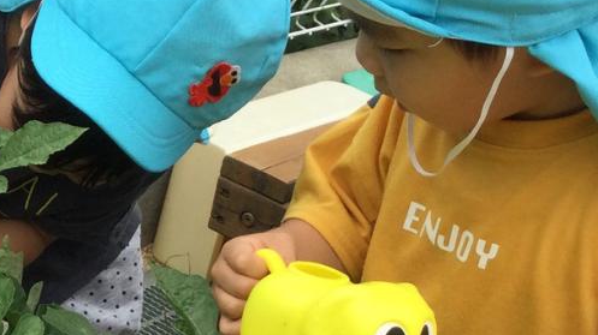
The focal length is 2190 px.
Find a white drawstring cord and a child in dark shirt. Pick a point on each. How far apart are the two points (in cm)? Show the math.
White drawstring cord: at (474, 126), depth ≈ 138.7 cm
Child in dark shirt: at (95, 72), depth ≈ 144.8 cm
Offset in the image plane ≈ 24.3 cm
Depth offset = 144.8 - 138.7 = 6.1 cm
Distance = sqrt(offset in the image plane^2 + depth offset^2) = sqrt(24.3^2 + 6.1^2) = 25.1 cm
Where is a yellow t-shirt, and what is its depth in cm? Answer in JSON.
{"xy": [556, 249], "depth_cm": 143.6}
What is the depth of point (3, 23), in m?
1.724
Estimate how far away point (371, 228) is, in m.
1.597
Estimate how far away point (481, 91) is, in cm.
135.1
